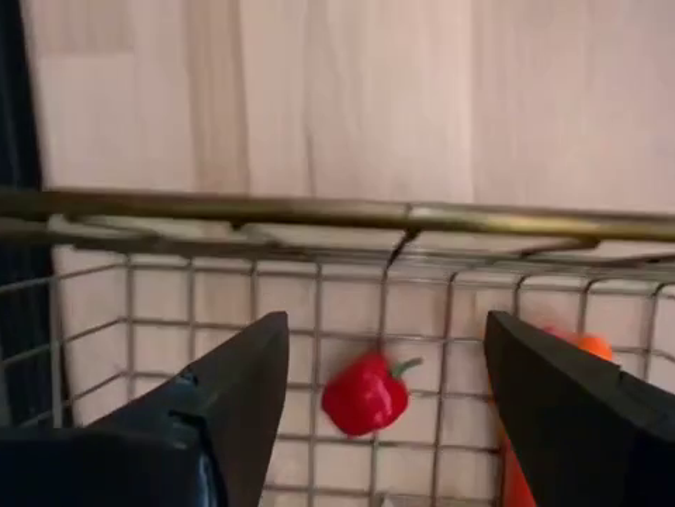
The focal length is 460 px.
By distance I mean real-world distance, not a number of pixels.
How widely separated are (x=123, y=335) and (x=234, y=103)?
0.398 feet

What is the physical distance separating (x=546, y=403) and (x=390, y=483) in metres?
0.16

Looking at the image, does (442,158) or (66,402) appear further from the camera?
(66,402)

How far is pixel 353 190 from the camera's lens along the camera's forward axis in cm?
20.1

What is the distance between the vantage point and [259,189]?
0.21 meters

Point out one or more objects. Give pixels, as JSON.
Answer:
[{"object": "wire basket", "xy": [324, 224]}]

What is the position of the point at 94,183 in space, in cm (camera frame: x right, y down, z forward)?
(-11.1, -3.2, 21.3)

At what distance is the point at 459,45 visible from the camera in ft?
0.62

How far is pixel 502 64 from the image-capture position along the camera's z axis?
188 mm

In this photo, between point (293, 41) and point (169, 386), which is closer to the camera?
point (169, 386)

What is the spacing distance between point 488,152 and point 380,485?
162mm

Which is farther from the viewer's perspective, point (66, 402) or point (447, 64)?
point (66, 402)

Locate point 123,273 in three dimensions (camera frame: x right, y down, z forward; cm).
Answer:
(-10.1, 1.0, 21.8)

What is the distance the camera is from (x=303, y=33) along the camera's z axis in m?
0.20

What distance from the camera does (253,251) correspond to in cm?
20.6

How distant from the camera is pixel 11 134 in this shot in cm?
21.0

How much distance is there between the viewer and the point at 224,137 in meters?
0.20

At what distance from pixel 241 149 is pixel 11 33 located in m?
0.11
